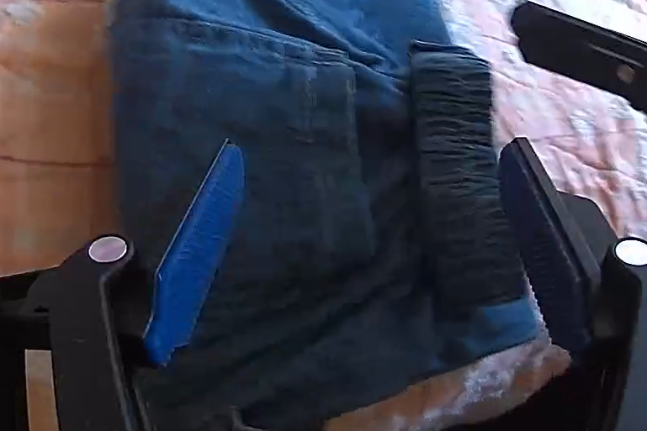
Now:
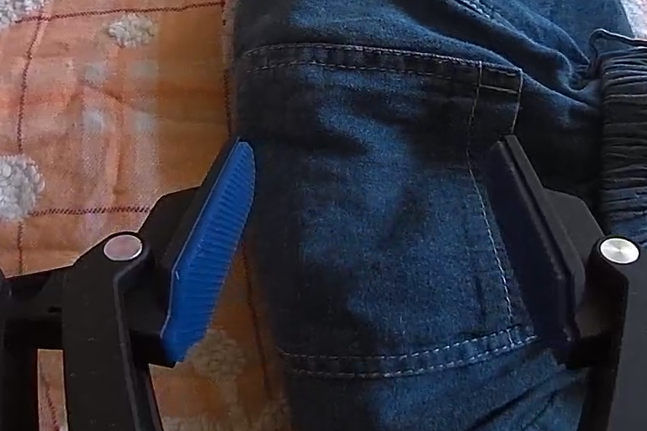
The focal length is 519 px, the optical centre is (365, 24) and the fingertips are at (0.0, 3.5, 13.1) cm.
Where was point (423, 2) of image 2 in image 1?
[269, 5]
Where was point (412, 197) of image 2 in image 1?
[247, 160]
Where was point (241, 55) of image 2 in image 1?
[114, 32]
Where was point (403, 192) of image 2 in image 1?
[243, 161]
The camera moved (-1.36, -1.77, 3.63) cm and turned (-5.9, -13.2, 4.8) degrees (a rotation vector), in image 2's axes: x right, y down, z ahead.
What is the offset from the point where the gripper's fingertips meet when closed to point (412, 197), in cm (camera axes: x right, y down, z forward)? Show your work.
Match in image 1: (247, 160)
Lens distortion: small
With the camera's turn undone = (247, 160) rotated by (5.9, 13.2, -4.8) degrees = (379, 106)
Shift in y = 106 - 197 = -91 px
Pixels from centre = 106 - 24 = 82 px
Depth = (focal length × move down - pixels from centre × move ahead) / shift = (519 × (-1.77) - 82 × 3.63) / (-91) = (-918.63 - 297.66) / (-91) = -1216.29 / (-91) = 13.4 cm
Right of the camera ≈ 1.3 cm
Down from the camera ≈ 4.7 cm
Offset = (right, down, depth) - fingertips = (1.3, 4.7, 13.4) - (0.0, 3.5, 13.1) = (1.3, 1.2, 0.3) cm
Is that point where the fingertips would close? maybe
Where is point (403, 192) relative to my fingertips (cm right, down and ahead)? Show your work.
Match in image 1: (243, 161)
Lens distortion: small
With the camera's turn undone = (243, 161) rotated by (5.9, 13.2, -4.8) degrees = (375, 107)
Shift in y = 107 - 192 = -85 px
Pixels from centre = 107 - 24 = 83 px
Depth = (focal length × move down - pixels from centre × move ahead) / shift = (519 × (-1.77) - 83 × 3.63) / (-85) = (-918.63 - 301.29) / (-85) = -1219.92 / (-85) = 14.4 cm
Right of the camera ≈ 1.1 cm
Down from the camera ≈ 4.9 cm
Offset = (right, down, depth) - fingertips = (1.1, 4.9, 14.4) - (0.0, 3.5, 13.1) = (1.1, 1.4, 1.3) cm
Is that point where the fingertips would close? maybe
